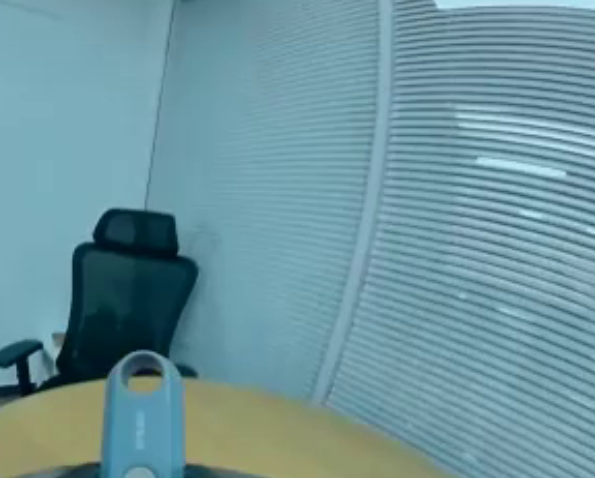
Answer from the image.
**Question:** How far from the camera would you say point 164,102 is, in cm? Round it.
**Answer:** 152 centimetres.

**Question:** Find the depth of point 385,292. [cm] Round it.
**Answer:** 87 centimetres.

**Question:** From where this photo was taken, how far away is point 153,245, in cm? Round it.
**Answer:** 114 centimetres.

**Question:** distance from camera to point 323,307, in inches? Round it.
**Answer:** 38 inches.

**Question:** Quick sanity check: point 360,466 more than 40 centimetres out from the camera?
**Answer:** Yes.

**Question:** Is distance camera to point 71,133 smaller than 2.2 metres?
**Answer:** Yes.

